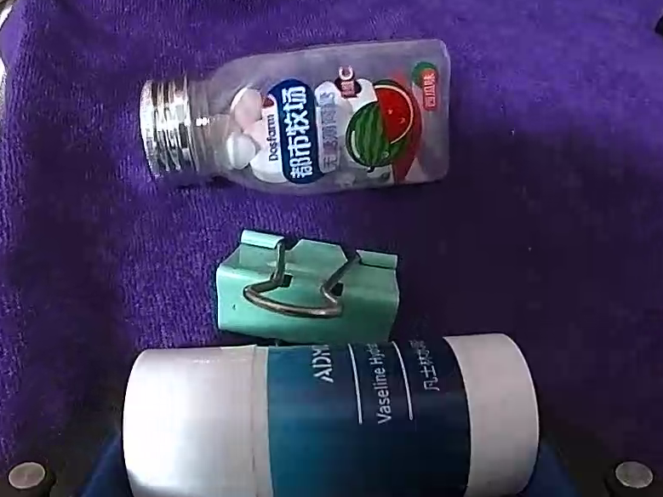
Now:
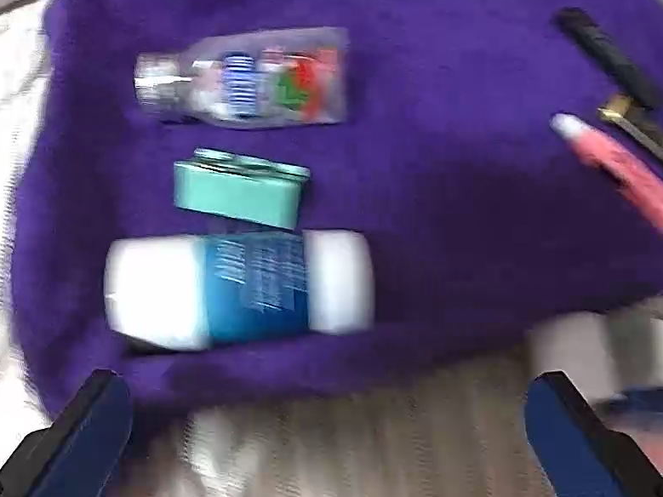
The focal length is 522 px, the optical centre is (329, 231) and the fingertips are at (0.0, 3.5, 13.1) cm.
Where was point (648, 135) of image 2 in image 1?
out of view
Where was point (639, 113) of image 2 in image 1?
out of view
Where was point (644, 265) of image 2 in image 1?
out of view
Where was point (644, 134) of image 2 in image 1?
out of view
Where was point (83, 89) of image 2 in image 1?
[56, 138]
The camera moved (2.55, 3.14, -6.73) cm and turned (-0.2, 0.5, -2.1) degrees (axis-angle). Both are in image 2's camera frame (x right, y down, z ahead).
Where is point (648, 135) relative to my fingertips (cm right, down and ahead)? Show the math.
In image 1: out of view, so can't triangulate
Estimated depth ≈ 22.5 cm
Right of the camera ≈ 16.1 cm
Down from the camera ≈ -4.8 cm
Offset = (right, down, depth) - fingertips = (16.1, -4.8, 22.5) - (0.0, 3.5, 13.1) = (16.1, -8.3, 9.4) cm
Would closing now pinch that exact spot? no
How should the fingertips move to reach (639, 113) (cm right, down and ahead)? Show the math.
In image 1: out of view, so can't triangulate
Estimated depth ≈ 23.2 cm
Right of the camera ≈ 16.1 cm
Down from the camera ≈ -6.1 cm
Offset = (right, down, depth) - fingertips = (16.1, -6.1, 23.2) - (0.0, 3.5, 13.1) = (16.1, -9.6, 10.1) cm
Would closing now pinch that exact spot? no
